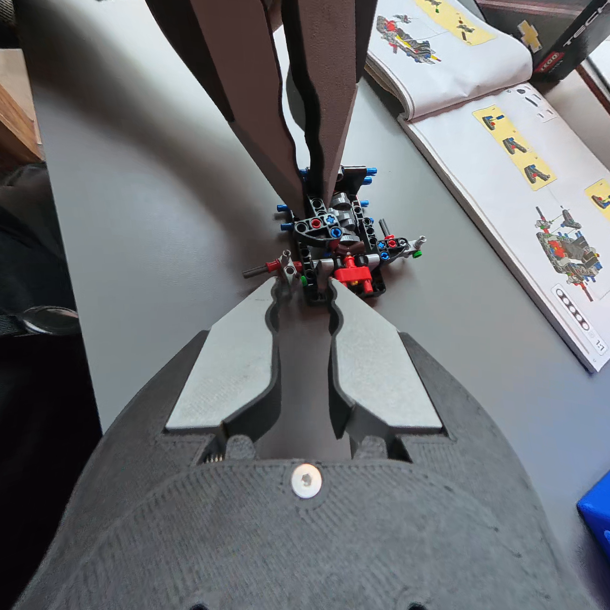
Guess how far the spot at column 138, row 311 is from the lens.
Estimated at 156 millimeters.

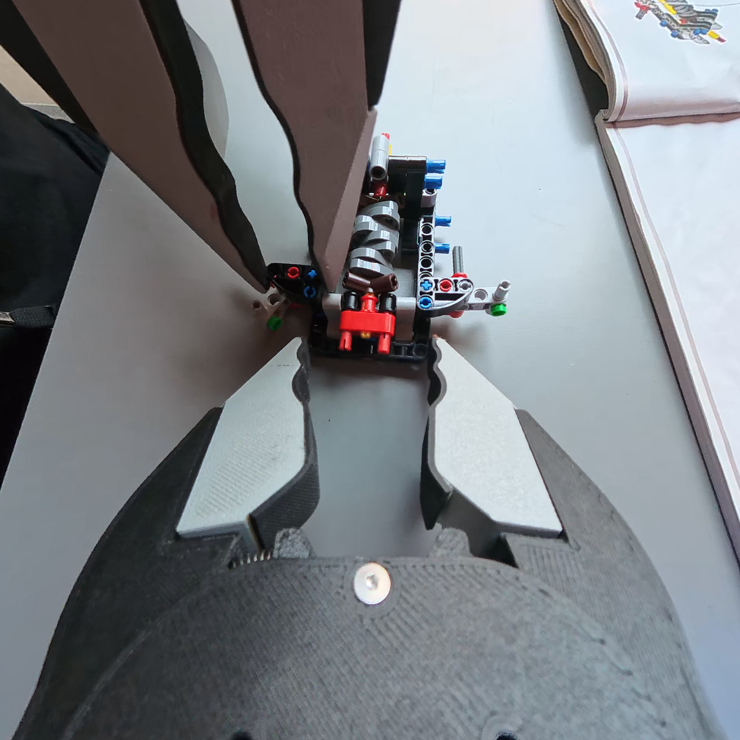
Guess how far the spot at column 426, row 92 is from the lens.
Estimated at 191 millimeters.

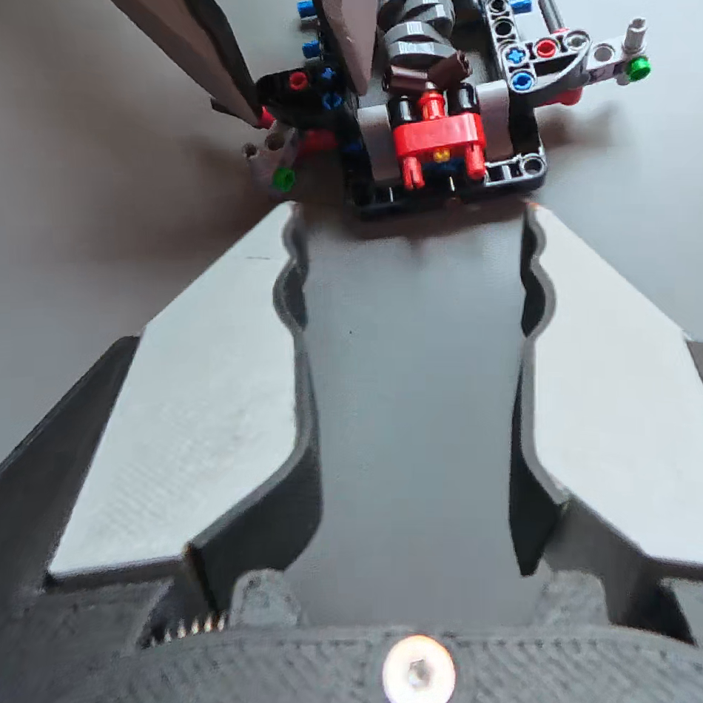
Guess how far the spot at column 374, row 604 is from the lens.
Estimated at 154 millimeters.

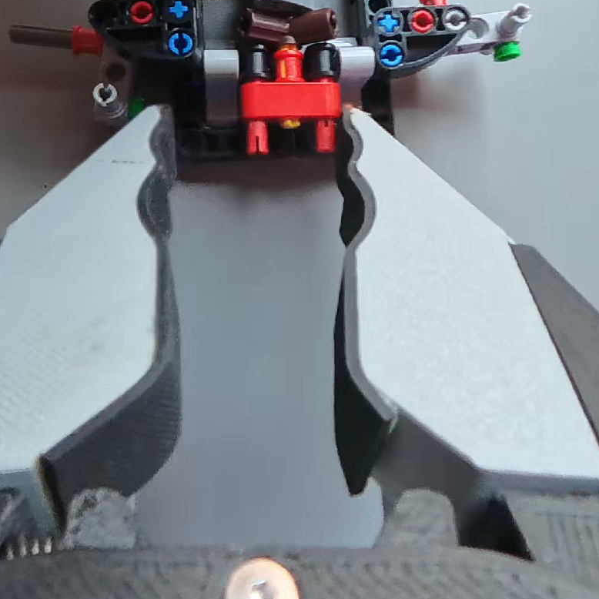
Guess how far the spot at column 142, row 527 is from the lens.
Estimated at 164 millimeters.

